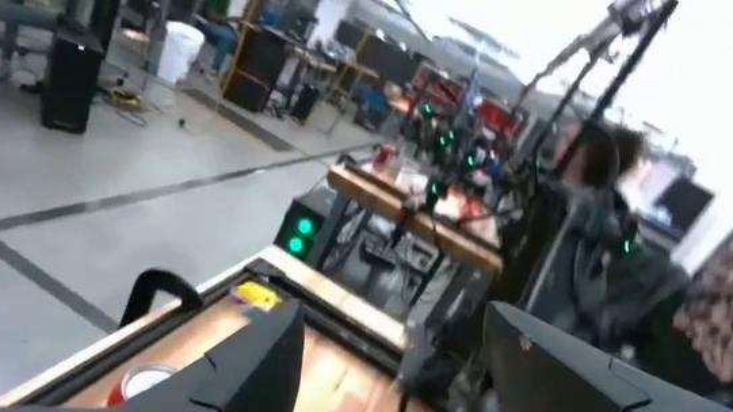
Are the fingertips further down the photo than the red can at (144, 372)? No.
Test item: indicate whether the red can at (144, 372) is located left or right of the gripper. Left.
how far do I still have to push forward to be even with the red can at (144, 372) 21.4 centimetres.
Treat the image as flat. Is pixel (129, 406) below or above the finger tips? Below.
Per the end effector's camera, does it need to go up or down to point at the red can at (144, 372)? Down.
